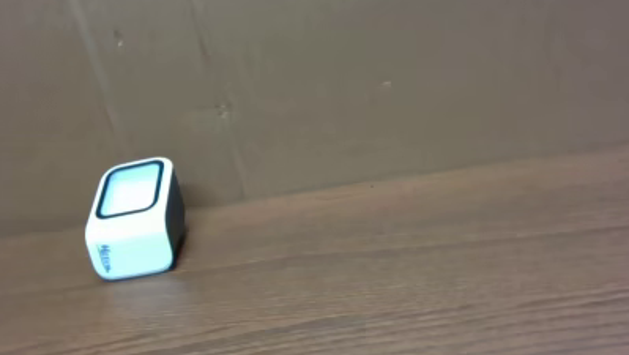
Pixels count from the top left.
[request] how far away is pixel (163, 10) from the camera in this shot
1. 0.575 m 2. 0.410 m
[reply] 1
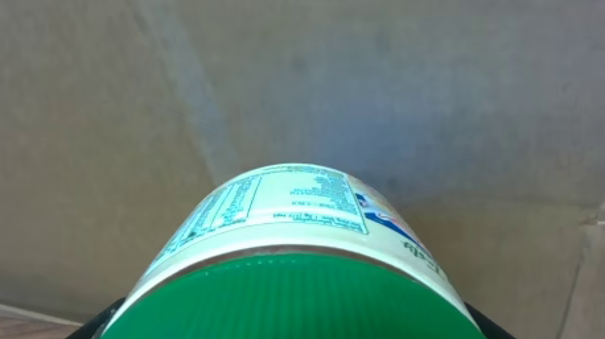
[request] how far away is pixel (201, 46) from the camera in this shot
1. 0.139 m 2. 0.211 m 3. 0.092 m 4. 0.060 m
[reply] 1
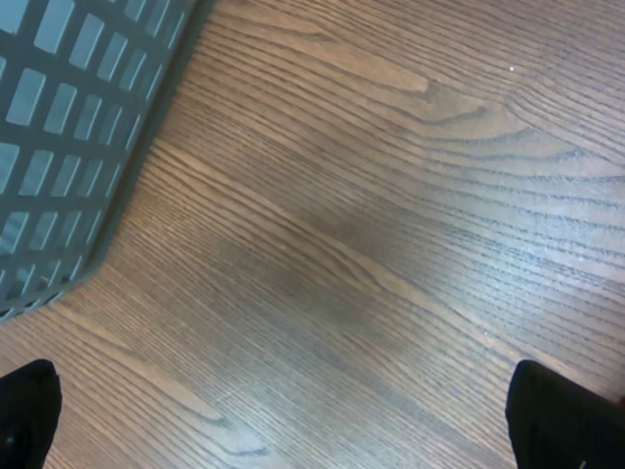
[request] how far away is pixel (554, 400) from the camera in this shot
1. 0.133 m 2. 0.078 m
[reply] 2
